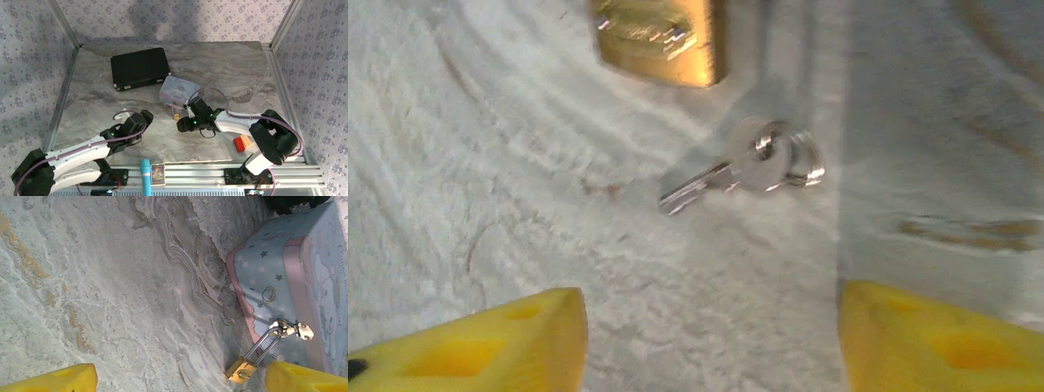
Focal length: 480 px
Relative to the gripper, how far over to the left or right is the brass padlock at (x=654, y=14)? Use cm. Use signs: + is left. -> 1.1
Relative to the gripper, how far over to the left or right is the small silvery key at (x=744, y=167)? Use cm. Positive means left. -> -0.7
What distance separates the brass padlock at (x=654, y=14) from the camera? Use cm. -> 9.3
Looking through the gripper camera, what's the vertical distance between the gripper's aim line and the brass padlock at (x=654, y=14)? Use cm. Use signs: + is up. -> 5.2
